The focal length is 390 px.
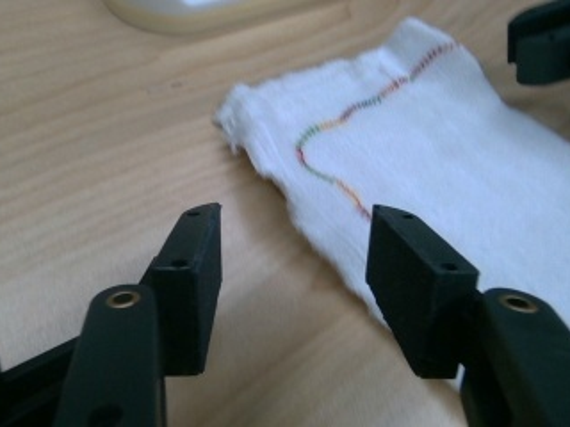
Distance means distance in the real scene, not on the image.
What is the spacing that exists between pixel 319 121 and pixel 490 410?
0.127m

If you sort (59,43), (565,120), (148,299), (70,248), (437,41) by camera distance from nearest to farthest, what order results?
(148,299) < (70,248) < (59,43) < (437,41) < (565,120)

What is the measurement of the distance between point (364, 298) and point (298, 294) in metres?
0.022

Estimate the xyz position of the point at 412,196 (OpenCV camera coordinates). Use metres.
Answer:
(0.049, -0.007, 0.154)

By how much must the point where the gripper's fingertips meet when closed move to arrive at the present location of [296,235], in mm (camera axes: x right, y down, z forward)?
(2, 0, 25)

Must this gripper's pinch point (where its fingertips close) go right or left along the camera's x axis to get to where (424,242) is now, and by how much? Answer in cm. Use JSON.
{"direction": "right", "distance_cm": 2.7}

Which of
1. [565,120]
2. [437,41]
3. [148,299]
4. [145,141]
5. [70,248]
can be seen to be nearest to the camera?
[148,299]

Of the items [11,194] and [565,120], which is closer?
[11,194]

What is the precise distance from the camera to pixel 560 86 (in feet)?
0.802

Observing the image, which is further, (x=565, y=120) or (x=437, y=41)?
(x=565, y=120)

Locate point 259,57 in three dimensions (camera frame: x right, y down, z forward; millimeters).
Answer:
(-13, -79, 195)

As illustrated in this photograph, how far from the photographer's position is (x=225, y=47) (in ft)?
0.637

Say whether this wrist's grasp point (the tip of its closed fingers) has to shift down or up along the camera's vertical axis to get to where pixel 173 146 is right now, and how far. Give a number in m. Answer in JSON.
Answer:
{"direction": "up", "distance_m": 0.034}

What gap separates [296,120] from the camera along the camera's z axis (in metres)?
0.164

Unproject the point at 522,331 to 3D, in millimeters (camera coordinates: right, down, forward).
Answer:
(36, 18, 60)

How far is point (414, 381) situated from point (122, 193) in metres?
0.113

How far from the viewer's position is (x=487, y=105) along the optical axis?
0.658ft

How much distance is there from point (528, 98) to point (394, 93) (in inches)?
3.61

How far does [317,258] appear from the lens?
0.445 feet

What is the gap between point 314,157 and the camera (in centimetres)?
15.3

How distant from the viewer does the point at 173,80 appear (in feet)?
0.562

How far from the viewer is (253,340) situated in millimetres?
114

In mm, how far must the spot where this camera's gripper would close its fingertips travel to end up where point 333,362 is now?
39

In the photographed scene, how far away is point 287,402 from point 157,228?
68mm

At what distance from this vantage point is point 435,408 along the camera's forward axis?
0.377ft

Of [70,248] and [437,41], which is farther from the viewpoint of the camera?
[437,41]

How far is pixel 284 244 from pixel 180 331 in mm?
67
